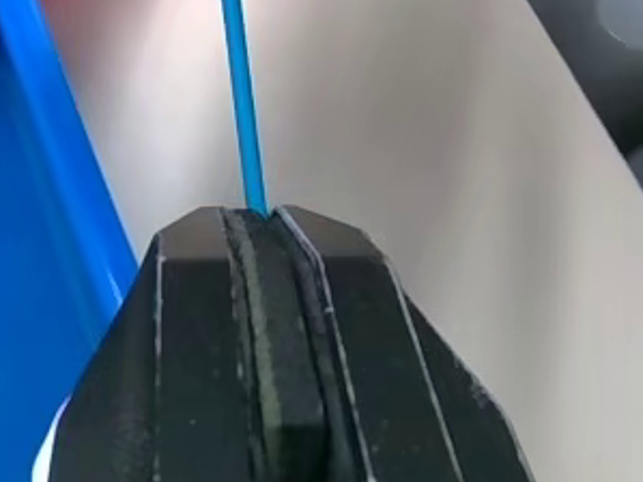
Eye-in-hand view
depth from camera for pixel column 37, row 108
It's roughly 17.5 centimetres from the lens.
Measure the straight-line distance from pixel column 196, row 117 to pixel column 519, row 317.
Roughly 12.1 centimetres in a straight line.
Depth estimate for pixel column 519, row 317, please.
The camera is 24.6 centimetres from pixel column 519, row 317.
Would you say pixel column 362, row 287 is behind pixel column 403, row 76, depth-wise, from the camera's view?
no
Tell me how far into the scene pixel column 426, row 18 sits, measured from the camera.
Its depth is about 30.5 centimetres.
